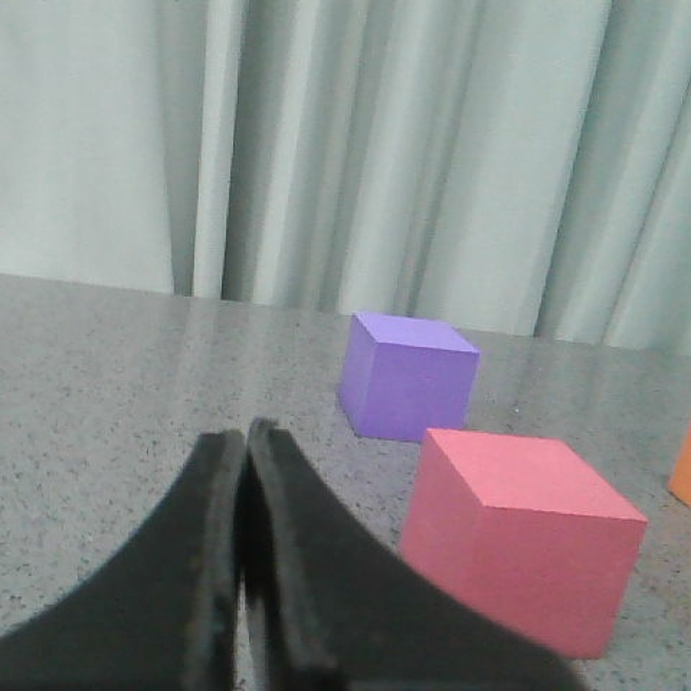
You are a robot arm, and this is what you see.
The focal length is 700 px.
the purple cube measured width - 3 inches
